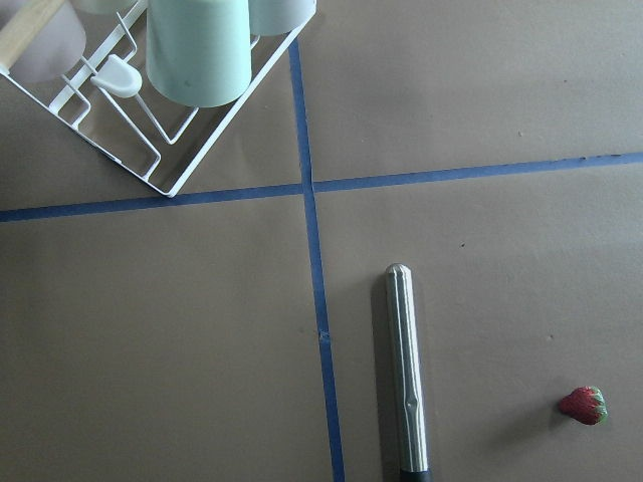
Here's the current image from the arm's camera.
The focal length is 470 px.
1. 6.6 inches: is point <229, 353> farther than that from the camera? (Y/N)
Y.
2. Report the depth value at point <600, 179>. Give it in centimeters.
44.2 centimeters.
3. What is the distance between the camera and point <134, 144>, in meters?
0.415 meters.
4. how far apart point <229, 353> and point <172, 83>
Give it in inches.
8.8 inches.
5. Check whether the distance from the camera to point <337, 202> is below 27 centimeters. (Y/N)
N.
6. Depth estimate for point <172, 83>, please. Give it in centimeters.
31.7 centimeters.
